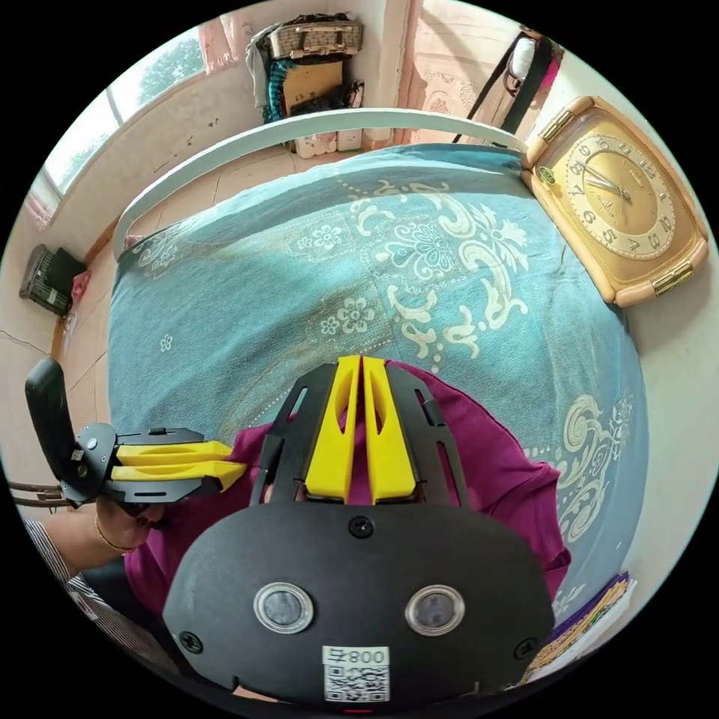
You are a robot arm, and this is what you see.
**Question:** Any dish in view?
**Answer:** no

**Question:** Could you estimate how far the shirt near 494,466 is from the camera? Write "n/a" for anything that's not in the picture.
**Answer:** 0.155 m

